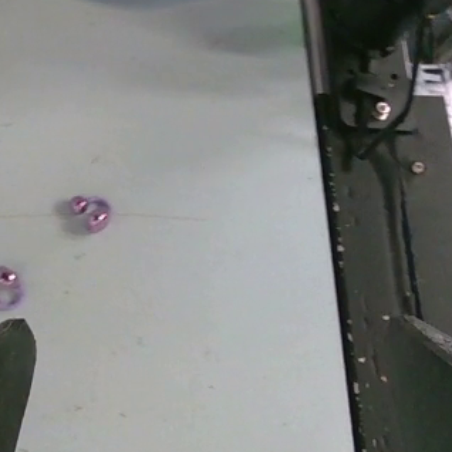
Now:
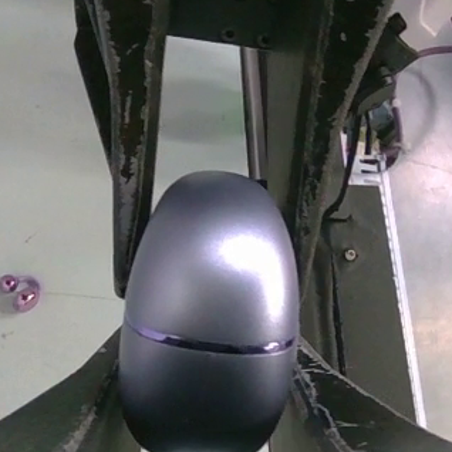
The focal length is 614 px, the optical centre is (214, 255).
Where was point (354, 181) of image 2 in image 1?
[419, 91]
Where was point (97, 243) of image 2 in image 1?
[162, 162]
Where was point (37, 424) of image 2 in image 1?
on the gripper
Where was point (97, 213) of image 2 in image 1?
[160, 132]
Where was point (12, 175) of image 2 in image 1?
[72, 96]
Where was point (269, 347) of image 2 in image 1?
moved
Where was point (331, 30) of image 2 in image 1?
moved
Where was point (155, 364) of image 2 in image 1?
moved
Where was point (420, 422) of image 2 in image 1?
out of view
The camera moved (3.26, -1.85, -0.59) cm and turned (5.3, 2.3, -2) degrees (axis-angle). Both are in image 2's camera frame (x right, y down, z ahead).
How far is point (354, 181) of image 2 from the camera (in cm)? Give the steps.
Match in image 1: (419, 91)
Lens distortion: small
With the camera's turn undone = (419, 91) rotated by (-5.3, -2.3, 2) degrees = (393, 159)
Shift in x = 393 - 354 = 39 px
Pixels from centre = 393 - 214 = 179 px
Depth = (focal length * move right - pixels from centre * move ahead) / shift = (614 * 3.26 - 179 * (-0.59)) / 39 = (2001.64 - (-105.61)) / 39 = 2107.25 / 39 = 54.0 cm
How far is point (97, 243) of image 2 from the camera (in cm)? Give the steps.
Match in image 1: (162, 162)
Lens distortion: small
With the camera's turn undone = (162, 162) rotated by (-5.3, -2.3, 2) degrees = (140, 217)
Shift in x = 140 - 97 = 43 px
Pixels from centre = 140 - 214 = -74 px
Depth = (focal length * move right - pixels from centre * move ahead) / shift = (614 * 3.26 - (-74) * (-0.59)) / 43 = (2001.64 - 43.66) / 43 = 1957.98 / 43 = 45.5 cm
